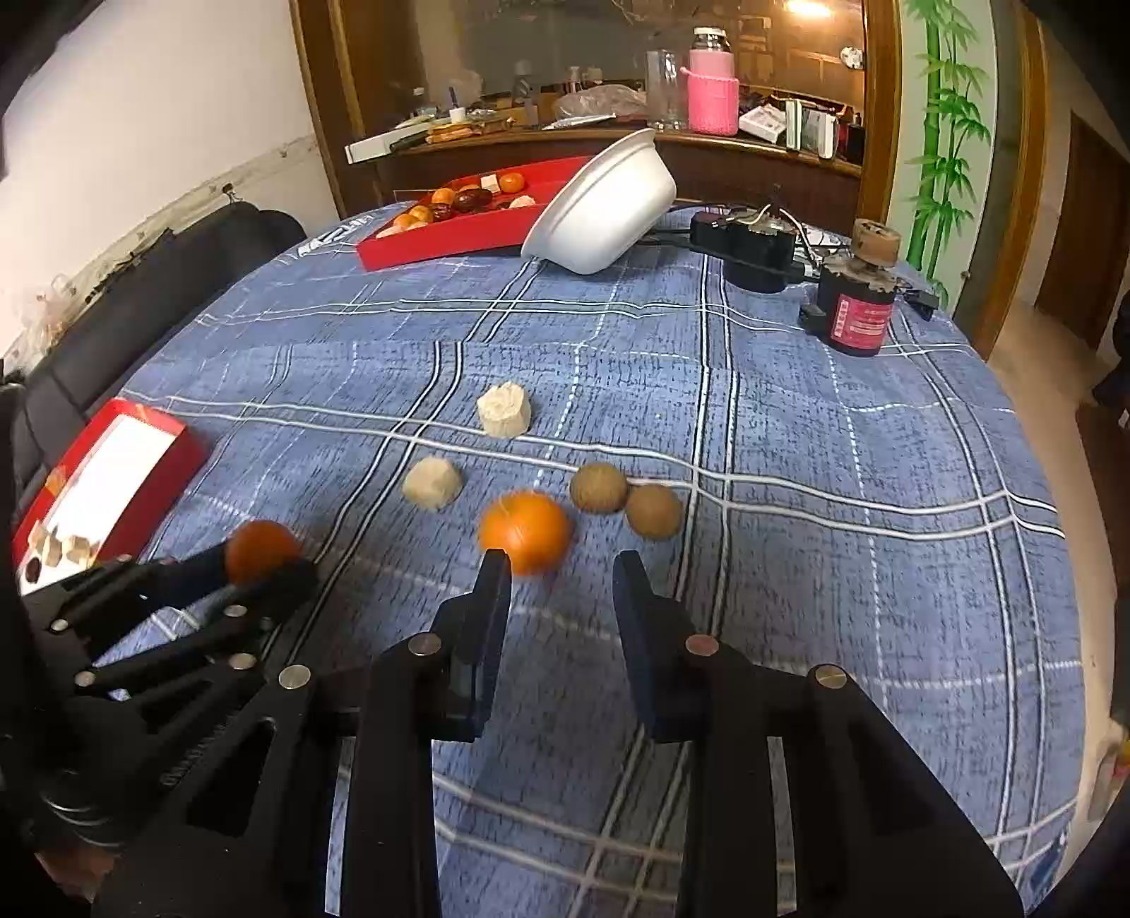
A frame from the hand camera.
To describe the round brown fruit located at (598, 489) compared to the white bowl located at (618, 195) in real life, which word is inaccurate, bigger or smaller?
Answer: bigger
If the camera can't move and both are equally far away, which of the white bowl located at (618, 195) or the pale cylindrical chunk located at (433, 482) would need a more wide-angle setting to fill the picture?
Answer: the white bowl
